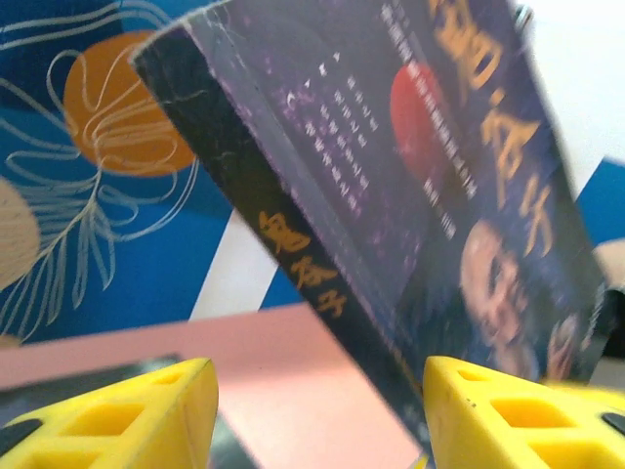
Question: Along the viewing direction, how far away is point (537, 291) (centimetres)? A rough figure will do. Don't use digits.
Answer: Sixteen centimetres.

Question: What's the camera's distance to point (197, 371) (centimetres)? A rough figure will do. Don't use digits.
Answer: Eight centimetres.

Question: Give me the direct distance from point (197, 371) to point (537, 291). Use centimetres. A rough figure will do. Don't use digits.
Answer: Fourteen centimetres.

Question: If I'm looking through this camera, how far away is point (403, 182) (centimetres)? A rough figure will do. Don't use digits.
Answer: Eleven centimetres.

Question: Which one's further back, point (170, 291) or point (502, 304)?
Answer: Point (170, 291).

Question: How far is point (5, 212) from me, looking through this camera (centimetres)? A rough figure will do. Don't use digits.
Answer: Thirty-nine centimetres.

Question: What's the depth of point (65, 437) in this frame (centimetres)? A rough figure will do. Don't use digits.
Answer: Six centimetres.

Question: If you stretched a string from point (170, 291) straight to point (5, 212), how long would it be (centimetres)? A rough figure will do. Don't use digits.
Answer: Twenty-two centimetres.

